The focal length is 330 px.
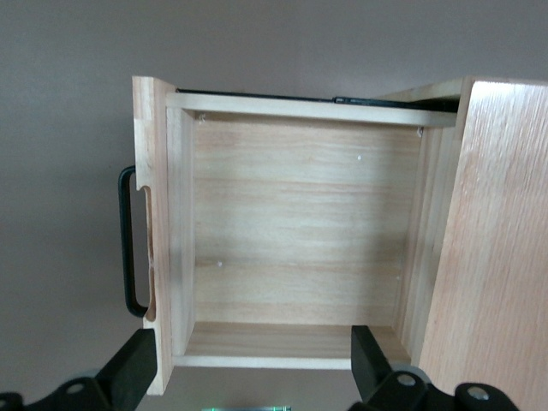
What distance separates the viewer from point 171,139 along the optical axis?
0.298 meters

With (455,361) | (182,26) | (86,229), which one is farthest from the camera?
(86,229)

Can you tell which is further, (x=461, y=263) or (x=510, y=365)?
(x=510, y=365)

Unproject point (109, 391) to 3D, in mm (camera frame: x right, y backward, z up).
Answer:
(-55, -108, -59)

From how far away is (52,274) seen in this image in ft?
2.040

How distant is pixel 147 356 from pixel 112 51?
550 mm

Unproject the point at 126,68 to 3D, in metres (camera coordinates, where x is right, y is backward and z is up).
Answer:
(-0.247, -0.542, 0.232)

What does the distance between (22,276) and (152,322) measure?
47.0 cm

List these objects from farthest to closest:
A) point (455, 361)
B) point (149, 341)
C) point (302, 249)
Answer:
point (302, 249) > point (455, 361) > point (149, 341)

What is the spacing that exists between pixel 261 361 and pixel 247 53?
0.463 metres

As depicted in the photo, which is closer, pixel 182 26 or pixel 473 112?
pixel 473 112

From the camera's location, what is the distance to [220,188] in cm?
38.7

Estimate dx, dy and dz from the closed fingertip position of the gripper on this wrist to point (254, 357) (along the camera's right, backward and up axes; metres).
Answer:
(-0.012, -0.208, -0.113)

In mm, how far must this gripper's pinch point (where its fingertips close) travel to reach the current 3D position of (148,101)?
195

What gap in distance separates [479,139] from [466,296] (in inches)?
5.61

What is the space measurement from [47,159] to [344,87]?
0.527 metres

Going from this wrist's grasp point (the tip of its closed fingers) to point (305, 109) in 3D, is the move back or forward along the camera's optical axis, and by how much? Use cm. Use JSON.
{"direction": "forward", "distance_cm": 14.1}

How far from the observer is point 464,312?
0.309 metres

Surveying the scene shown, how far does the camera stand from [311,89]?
0.564 metres

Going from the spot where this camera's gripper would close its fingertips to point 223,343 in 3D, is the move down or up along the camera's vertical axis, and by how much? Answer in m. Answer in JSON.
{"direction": "down", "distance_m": 0.105}

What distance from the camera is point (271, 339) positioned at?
0.403 meters

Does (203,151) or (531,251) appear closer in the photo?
(531,251)

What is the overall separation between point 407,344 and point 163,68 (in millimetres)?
542

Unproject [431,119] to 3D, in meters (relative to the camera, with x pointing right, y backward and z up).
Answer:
(0.147, -0.312, 0.086)

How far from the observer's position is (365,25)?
54.4cm

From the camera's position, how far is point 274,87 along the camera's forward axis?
1.837 ft

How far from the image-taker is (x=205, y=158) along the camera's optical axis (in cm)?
37.7
